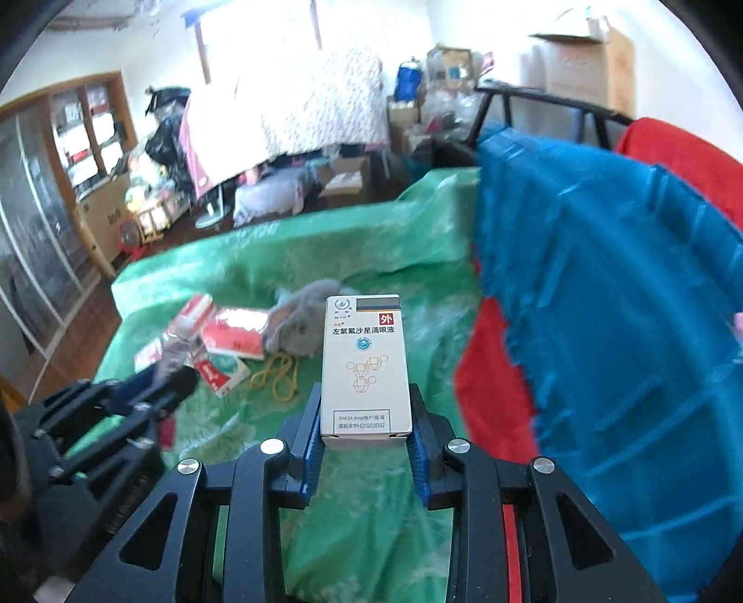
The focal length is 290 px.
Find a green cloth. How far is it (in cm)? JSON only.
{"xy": [372, 501], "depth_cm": 28.3}
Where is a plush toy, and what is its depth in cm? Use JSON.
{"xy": [302, 325], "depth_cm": 42.6}
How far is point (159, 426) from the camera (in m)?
0.123
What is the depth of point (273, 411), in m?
0.388
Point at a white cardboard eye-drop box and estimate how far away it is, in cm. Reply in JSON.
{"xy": [366, 366], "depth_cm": 10.0}
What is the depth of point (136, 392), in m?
0.126
